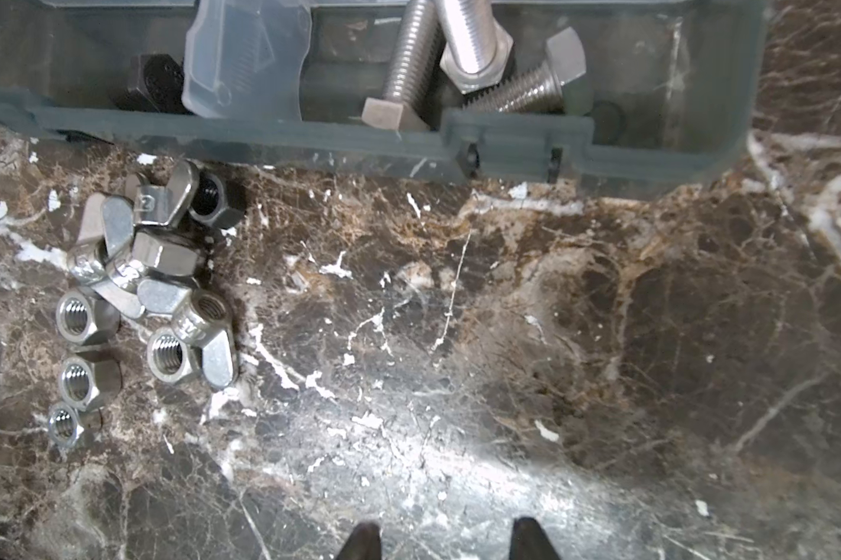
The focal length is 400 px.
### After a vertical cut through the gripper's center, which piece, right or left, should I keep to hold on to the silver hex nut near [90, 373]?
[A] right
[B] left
B

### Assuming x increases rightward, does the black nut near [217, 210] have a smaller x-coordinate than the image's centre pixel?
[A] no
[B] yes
B

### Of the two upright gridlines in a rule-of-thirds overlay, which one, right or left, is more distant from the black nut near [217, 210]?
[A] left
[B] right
B

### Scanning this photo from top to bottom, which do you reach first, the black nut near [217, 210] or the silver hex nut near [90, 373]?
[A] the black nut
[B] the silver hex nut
A

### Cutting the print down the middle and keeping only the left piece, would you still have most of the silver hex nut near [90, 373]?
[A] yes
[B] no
A

